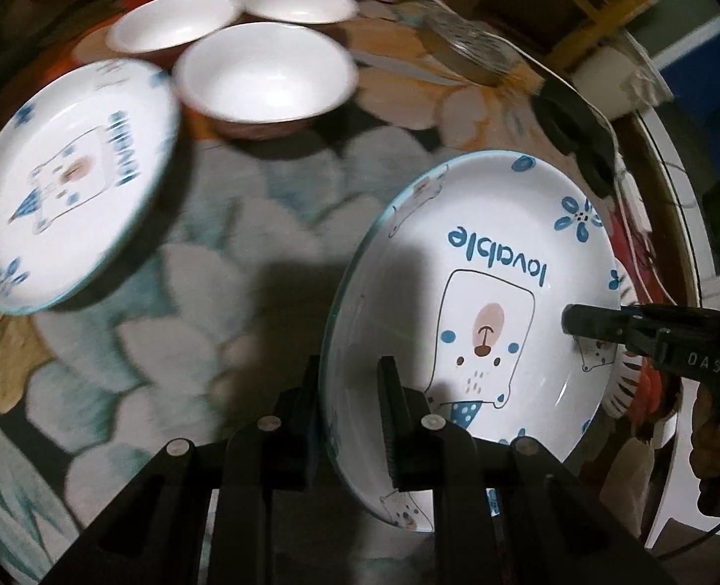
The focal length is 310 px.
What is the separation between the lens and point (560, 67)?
418 mm

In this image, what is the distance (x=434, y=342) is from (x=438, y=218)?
0.06 m

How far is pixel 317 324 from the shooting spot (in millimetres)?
181

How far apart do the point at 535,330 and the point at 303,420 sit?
141 mm

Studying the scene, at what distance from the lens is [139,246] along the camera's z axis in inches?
5.88

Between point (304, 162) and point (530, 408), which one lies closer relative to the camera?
point (530, 408)

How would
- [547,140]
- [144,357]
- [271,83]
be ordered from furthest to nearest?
1. [547,140]
2. [271,83]
3. [144,357]

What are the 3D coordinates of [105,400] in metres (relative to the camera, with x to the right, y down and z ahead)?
(-0.149, 0.064, 0.124)

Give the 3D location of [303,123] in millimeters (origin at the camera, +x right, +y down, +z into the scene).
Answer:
(-33, -100, 159)

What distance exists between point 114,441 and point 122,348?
5.8cm

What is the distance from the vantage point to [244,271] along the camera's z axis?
0.17m

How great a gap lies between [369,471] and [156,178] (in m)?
0.17

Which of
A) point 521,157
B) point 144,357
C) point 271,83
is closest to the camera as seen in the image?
point 521,157

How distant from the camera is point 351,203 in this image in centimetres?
20.4

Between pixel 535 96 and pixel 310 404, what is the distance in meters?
0.51

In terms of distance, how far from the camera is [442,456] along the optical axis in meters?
0.06

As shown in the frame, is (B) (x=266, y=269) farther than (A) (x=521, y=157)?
Yes

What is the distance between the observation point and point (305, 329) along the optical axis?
7.00 inches

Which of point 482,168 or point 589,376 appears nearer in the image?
point 482,168

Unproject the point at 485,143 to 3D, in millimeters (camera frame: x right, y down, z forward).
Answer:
(132, -156, 274)

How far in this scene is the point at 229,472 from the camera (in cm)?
5.6

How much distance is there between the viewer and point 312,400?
0.292 ft

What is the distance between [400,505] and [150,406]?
0.14m
